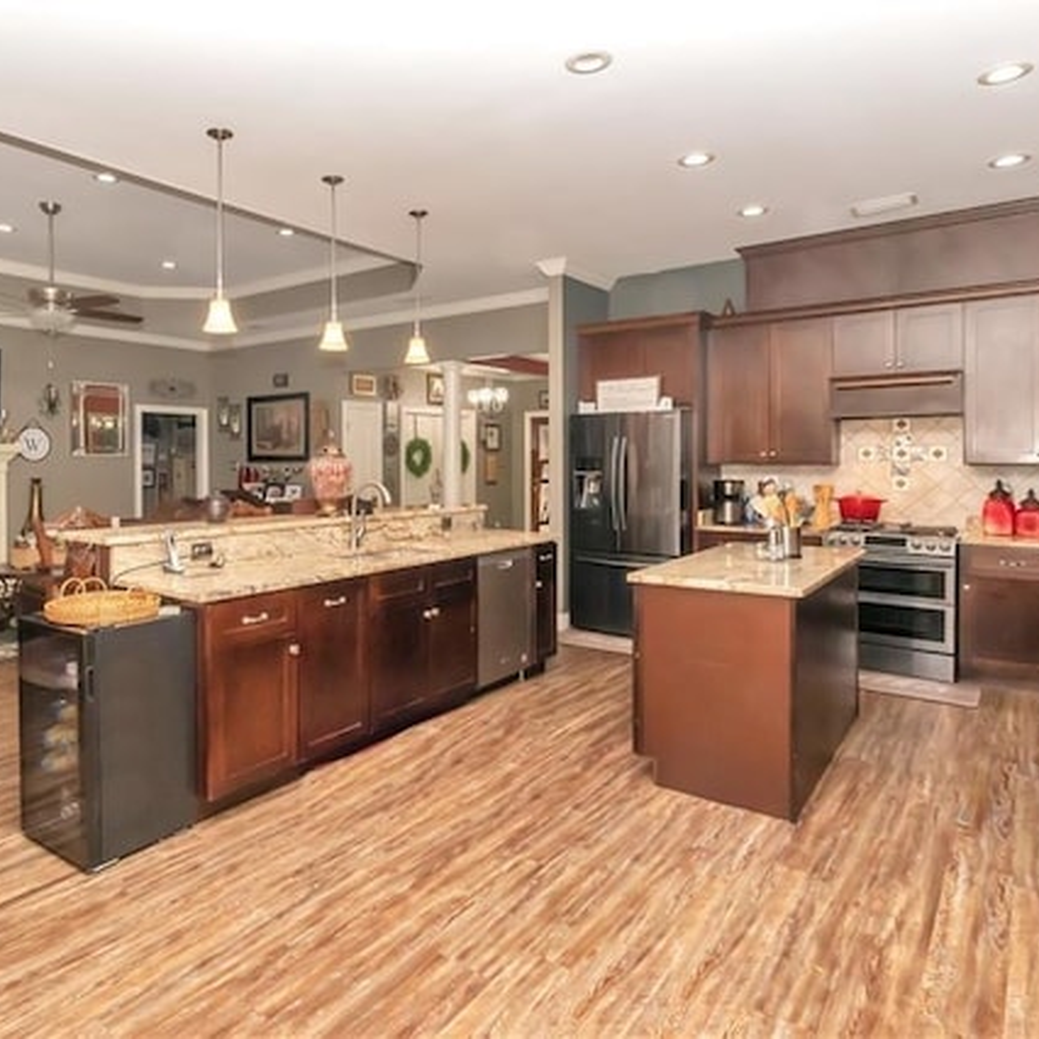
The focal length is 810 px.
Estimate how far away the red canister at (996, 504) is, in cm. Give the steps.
Opposite edges: (1001, 479), (996, 536)
Physical size ≈ 34.9 cm
Apparent size = √((1001 - 996)² + (536 - 479)²) = 57 px
Depth = focal length · physical size / apparent size = 810 · 34.9 / 57 = 495.9 cm
